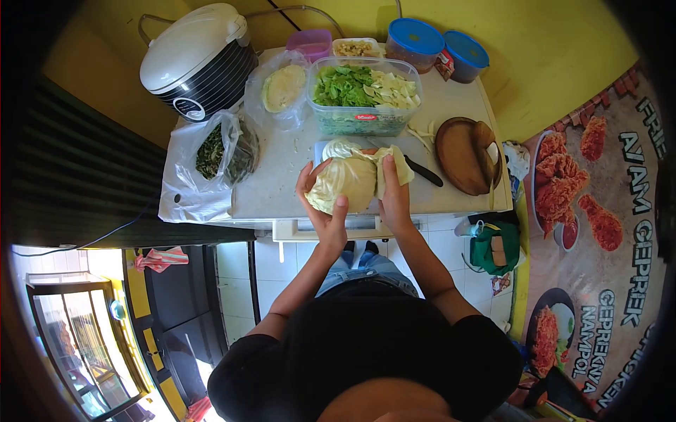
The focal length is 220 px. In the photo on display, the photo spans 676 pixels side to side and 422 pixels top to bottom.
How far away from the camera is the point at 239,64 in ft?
1.148

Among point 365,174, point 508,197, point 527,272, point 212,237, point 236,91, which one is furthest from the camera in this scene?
point 527,272

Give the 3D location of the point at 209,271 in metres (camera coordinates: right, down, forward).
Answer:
(-0.871, 0.421, 1.184)

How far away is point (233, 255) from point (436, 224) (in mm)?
1378

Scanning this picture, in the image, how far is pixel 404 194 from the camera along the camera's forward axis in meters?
0.313

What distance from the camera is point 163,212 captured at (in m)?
0.420

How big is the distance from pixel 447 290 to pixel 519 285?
1482 mm

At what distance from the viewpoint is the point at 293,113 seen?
44.5cm

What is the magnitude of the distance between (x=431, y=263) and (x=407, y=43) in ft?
1.637

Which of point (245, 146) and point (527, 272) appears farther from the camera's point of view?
point (527, 272)

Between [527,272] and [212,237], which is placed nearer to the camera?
[212,237]

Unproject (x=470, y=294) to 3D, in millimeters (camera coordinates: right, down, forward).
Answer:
(935, 633, 1292)

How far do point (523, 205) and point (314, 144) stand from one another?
1.623 meters

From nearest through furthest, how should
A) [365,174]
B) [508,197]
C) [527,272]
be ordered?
[365,174] < [508,197] < [527,272]

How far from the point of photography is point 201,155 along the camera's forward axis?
0.403 m

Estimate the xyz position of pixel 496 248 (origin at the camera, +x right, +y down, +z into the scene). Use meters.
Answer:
(0.974, 0.258, 1.095)

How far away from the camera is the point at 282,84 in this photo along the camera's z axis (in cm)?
41.4

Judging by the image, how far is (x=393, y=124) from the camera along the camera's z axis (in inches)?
15.44

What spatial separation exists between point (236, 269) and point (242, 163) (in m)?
1.162

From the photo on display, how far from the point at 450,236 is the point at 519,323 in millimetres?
996

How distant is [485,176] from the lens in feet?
1.379

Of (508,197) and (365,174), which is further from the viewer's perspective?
(508,197)

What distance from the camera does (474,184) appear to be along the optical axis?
427mm
